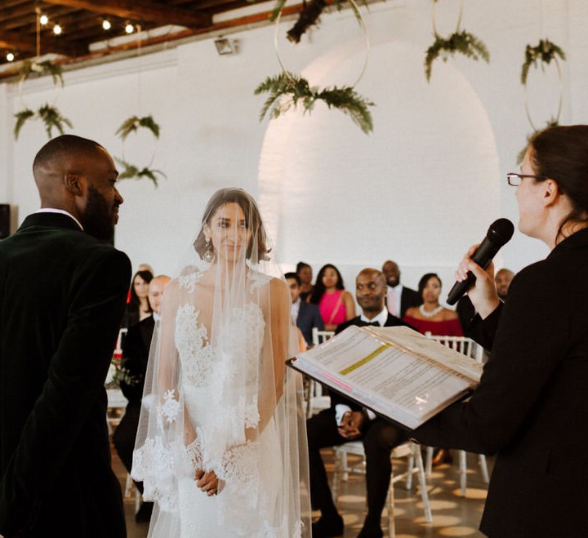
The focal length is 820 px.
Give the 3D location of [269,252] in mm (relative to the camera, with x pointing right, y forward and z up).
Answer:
(-106, 3500, 70)

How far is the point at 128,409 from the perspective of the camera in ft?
17.5

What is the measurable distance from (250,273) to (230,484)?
838 mm

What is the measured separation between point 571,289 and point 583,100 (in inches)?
241

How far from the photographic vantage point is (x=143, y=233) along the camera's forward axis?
11515 millimetres

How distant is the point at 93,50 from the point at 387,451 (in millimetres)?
9156

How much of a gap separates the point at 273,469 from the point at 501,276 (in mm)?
4407

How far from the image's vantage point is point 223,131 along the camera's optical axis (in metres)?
10.0

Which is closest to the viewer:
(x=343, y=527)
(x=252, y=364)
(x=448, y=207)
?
(x=252, y=364)

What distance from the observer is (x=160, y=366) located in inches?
131

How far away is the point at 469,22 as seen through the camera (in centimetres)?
782

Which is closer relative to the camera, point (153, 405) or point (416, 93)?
point (153, 405)

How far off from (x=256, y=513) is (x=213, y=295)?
862 millimetres

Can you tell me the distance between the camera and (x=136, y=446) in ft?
11.0

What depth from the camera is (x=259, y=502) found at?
3.14m

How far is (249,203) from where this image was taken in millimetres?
3406

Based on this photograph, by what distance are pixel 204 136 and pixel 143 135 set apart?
1611 mm

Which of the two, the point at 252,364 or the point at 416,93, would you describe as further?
the point at 416,93

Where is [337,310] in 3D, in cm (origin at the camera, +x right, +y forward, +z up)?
(48, 891, -45)

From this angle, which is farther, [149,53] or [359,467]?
[149,53]

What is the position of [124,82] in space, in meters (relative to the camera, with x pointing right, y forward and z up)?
(-2.41, 11.66, 2.66)

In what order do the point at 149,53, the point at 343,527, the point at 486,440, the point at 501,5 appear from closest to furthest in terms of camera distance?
1. the point at 486,440
2. the point at 343,527
3. the point at 501,5
4. the point at 149,53

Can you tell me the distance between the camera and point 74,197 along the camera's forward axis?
7.04 feet
